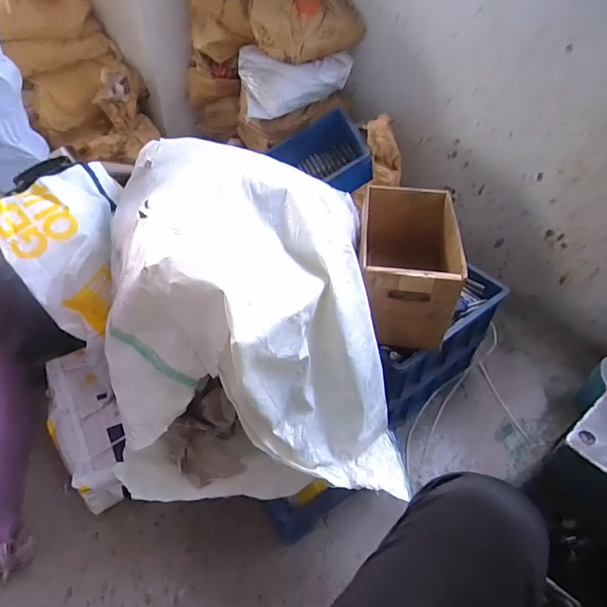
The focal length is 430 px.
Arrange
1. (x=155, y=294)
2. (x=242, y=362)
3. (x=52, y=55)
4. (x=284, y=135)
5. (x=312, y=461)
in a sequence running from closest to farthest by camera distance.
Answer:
(x=242, y=362) < (x=155, y=294) < (x=312, y=461) < (x=284, y=135) < (x=52, y=55)

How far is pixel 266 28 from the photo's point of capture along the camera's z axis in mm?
1378

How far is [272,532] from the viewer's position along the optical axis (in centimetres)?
93.2

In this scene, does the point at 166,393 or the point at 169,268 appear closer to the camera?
the point at 169,268

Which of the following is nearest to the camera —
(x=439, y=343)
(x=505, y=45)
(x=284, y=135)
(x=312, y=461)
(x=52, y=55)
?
(x=312, y=461)

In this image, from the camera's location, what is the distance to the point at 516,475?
3.385 feet

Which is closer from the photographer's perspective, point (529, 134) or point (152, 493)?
point (152, 493)

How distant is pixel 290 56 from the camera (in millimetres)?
1357

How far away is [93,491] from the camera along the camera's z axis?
86.8 cm

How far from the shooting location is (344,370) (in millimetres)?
736

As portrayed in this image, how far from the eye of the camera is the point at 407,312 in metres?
0.867

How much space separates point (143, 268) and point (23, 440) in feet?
2.060

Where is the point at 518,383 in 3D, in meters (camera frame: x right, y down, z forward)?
(0.629, 0.235, 1.269)

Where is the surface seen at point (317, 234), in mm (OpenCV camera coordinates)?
(23, -115, 724)

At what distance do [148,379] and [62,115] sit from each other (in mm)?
1330

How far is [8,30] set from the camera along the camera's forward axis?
5.302 feet

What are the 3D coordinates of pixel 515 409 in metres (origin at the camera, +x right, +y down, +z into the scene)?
(0.614, 0.309, 1.260)

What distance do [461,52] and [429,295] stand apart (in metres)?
0.845

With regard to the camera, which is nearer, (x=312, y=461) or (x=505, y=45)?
(x=312, y=461)

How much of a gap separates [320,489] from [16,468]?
64.9 centimetres

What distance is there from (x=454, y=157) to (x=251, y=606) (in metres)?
1.346

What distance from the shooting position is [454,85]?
4.276ft

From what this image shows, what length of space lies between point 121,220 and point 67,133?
3.519ft
